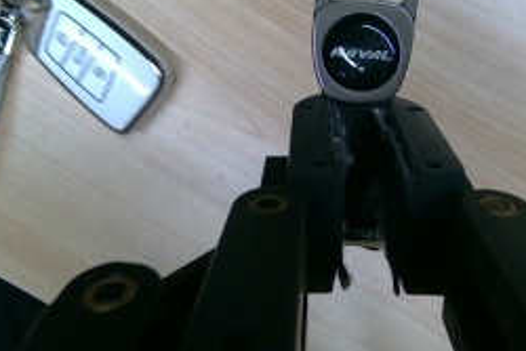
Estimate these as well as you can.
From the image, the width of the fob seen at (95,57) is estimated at 37 mm.
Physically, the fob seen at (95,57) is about 61 mm in length.
